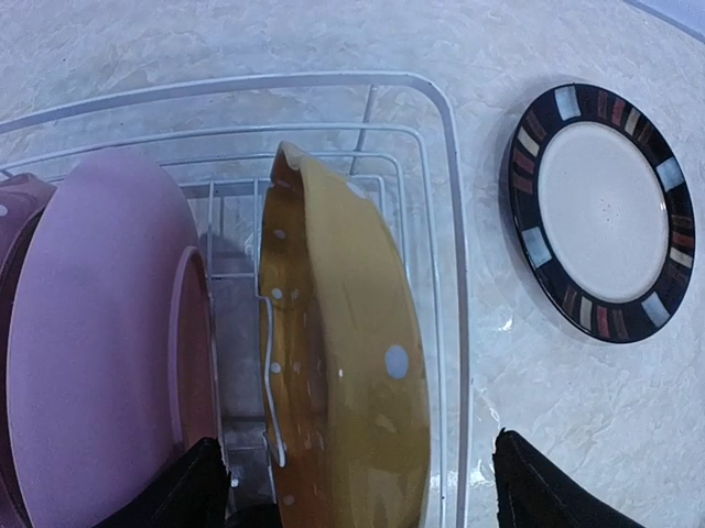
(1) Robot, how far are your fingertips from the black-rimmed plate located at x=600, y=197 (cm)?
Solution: 29.9 centimetres.
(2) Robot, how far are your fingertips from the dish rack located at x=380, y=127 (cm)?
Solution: 24.2 centimetres.
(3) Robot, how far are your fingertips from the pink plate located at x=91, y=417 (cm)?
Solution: 6.6 centimetres.
